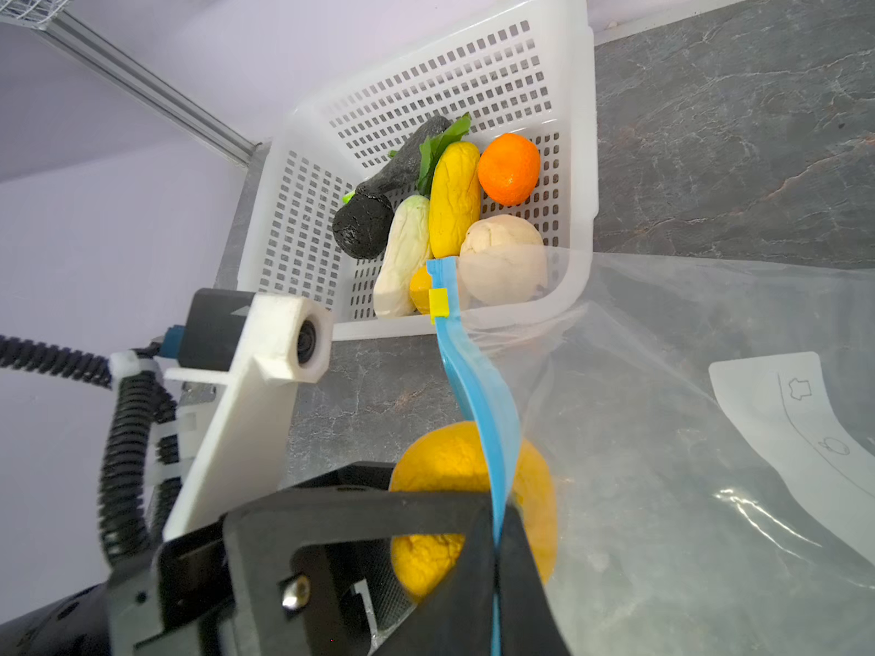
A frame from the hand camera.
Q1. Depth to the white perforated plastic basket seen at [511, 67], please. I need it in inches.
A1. 13.1

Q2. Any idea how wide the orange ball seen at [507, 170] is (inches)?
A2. 2.2

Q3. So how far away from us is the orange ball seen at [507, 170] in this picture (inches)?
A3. 13.2

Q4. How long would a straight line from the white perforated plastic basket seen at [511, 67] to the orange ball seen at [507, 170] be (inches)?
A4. 3.4

